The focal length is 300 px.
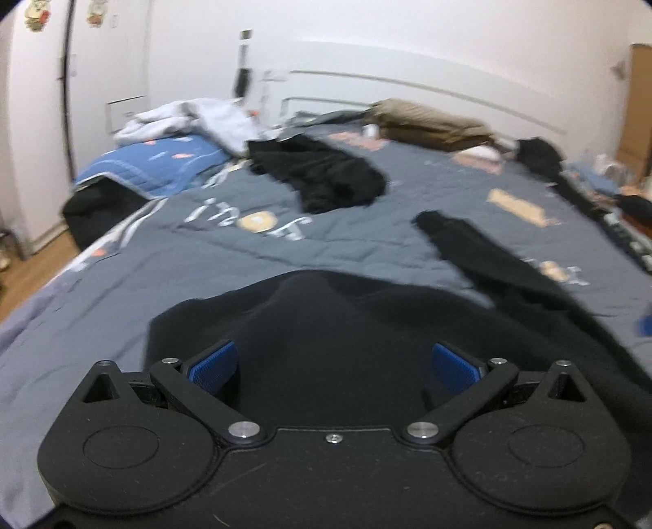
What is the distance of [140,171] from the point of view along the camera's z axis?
1.970 ft

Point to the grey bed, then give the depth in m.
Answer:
(171,261), 0.372 m

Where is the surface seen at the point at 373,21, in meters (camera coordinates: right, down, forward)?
(0.217, -1.362, 1.243)

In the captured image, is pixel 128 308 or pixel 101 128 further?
pixel 101 128

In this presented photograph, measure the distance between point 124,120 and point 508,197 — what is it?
7.139 feet

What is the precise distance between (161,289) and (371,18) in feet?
5.67

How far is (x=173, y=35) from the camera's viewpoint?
4.404 ft

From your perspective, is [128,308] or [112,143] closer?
[128,308]

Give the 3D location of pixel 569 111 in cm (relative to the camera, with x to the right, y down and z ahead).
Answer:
(148.1, -99.6, 128.0)

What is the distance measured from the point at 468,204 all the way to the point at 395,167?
0.961 ft

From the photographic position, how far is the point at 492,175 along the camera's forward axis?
41.63 inches

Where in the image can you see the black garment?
[346, 334]

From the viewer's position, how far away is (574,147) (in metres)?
1.39

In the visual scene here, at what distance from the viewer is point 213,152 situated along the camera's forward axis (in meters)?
0.79

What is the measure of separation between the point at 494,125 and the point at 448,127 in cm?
47.3

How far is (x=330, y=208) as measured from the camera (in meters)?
0.55

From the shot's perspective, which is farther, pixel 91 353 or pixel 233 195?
pixel 233 195

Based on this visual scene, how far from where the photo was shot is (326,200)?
55.4 centimetres

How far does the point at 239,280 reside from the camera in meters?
0.36
